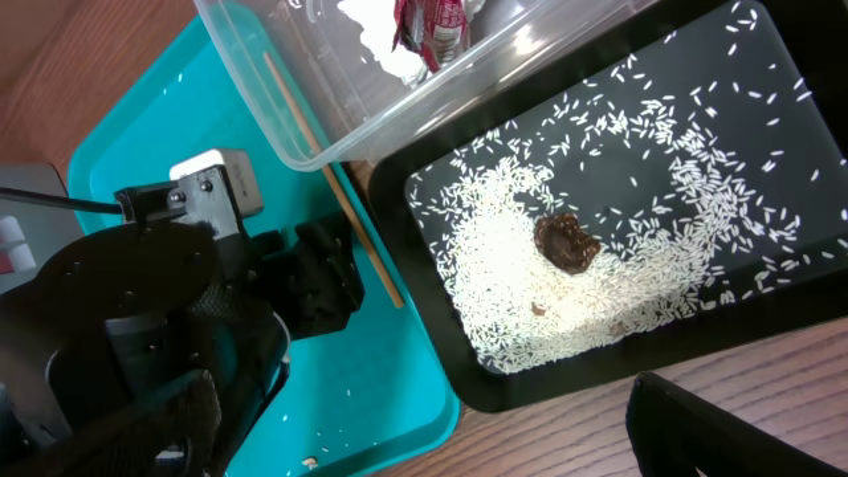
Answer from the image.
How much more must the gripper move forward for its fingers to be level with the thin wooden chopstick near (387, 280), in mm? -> Around 221 mm
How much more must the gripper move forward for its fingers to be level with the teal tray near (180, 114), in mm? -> Around 343 mm
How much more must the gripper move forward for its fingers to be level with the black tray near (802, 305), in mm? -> Around 130 mm
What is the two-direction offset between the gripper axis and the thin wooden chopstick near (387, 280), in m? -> Left: 0.027 m; down: 0.100 m
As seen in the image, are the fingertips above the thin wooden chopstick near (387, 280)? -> No
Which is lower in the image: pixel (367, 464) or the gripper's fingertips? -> Pixel (367, 464)
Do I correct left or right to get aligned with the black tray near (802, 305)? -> Right
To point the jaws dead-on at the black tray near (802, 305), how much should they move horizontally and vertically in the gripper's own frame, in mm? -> Right: 212 mm; down: 62 mm
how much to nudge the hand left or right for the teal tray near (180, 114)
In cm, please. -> Left: 23.0 cm
